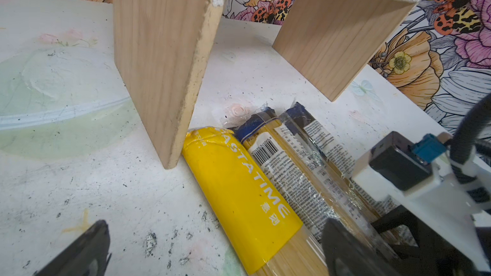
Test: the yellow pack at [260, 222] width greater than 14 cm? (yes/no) No.
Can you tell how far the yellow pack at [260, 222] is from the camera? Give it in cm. 21.5 cm.
